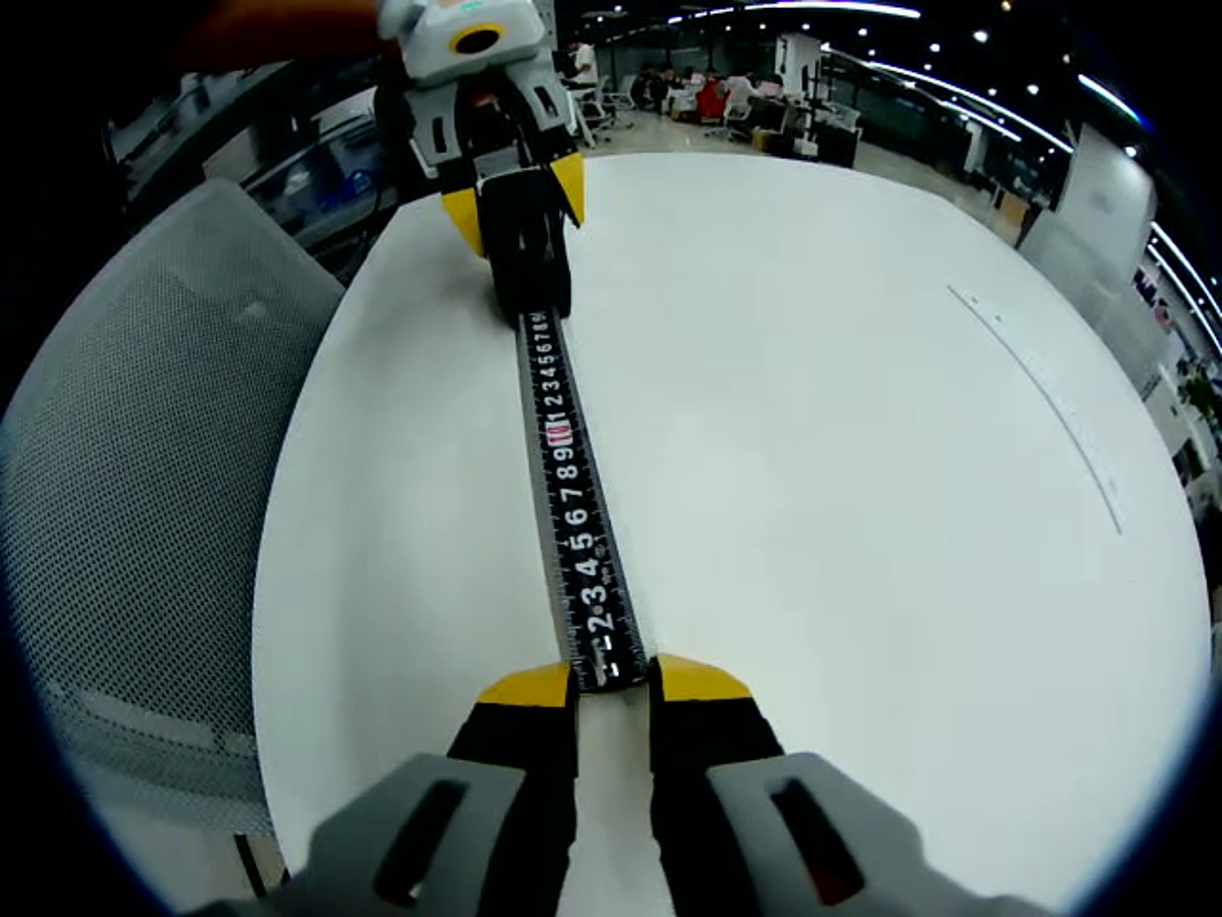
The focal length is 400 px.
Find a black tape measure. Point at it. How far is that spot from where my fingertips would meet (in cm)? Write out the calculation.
Where the fingertips would meet: pixel (631, 655), depth ~ 12.5 cm
Black tape measure: pixel (608, 660), depth ~ 11.2 cm
Ahead = object depth - fingertip depth = 11.2 - 12.5 = -1.3 cm
Right of the fingertips ~ -0.7 cm
Down from the fingertips ~ -0.5 cm
Straight-line distance = sqrt(ahead**2 + right**2 + down**2) = sqrt((-1.3)**2 + (-0.7)**2 + (-0.5)**2) = 1.6 cm
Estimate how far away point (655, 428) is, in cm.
18.2
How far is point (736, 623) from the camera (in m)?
0.134
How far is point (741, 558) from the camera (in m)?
0.147
